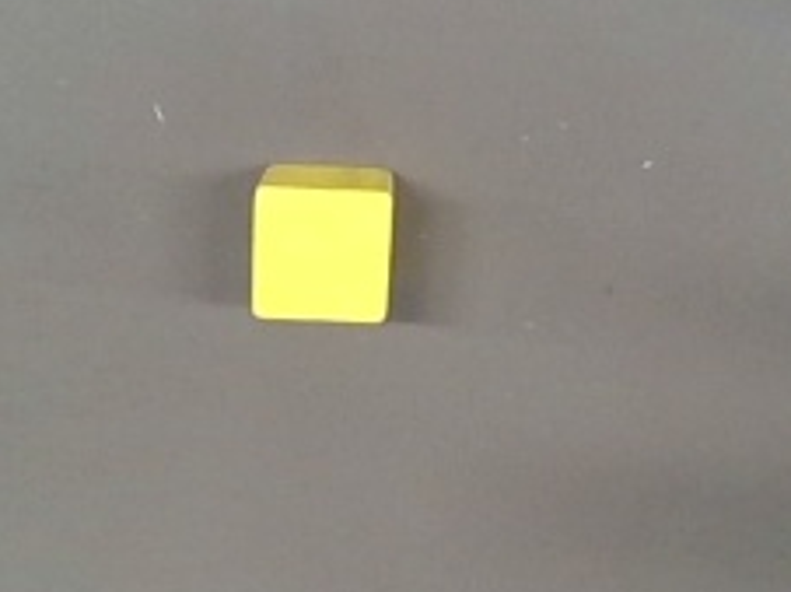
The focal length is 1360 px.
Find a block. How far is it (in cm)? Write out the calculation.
Pixel: (320, 246)
Edge pixels: (248, 240), (392, 247)
Size in the image = sqrt((392 - 248)^2 + (247 - 240)^2) = 144 px
True size ≈ 5.2 cm
Depth = focal length * true size / size in the image = 1360 * 5.2 / 144 = 49.1 cm
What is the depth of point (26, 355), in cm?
56.0
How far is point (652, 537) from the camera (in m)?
0.57
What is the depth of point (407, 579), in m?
0.58
